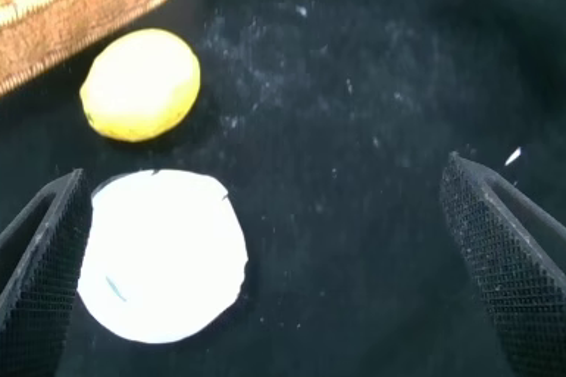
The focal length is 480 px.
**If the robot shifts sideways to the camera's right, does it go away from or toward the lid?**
away from

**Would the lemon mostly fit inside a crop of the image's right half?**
no

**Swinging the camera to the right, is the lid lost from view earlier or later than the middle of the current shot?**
earlier

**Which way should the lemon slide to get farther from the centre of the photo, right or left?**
left

